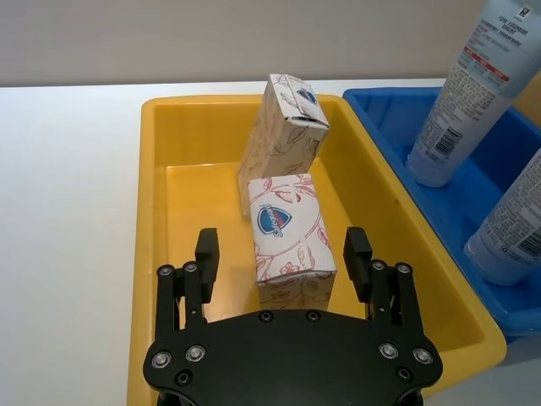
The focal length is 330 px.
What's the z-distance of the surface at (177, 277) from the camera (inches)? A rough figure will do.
6 in.
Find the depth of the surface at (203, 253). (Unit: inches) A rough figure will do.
It's roughly 6 in from the lens.
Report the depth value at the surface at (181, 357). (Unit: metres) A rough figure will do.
Depth: 0.10 m.
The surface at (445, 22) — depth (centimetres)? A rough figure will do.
About 46 cm from the camera.
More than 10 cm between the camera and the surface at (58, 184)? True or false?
True
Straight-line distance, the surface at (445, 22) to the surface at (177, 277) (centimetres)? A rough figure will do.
About 50 cm apart.
